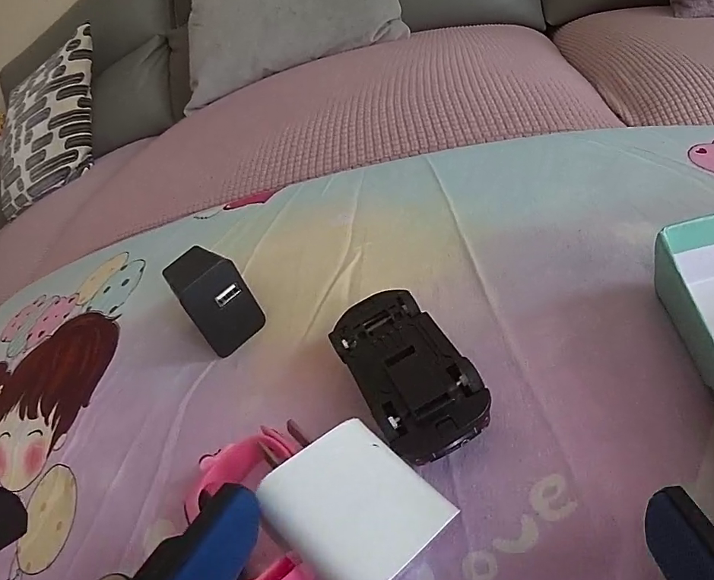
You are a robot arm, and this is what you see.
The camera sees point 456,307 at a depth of 0.190 m.
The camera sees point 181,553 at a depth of 0.079 m.
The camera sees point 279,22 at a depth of 0.681 m.
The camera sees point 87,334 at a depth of 0.298 m.
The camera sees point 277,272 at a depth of 0.258 m.
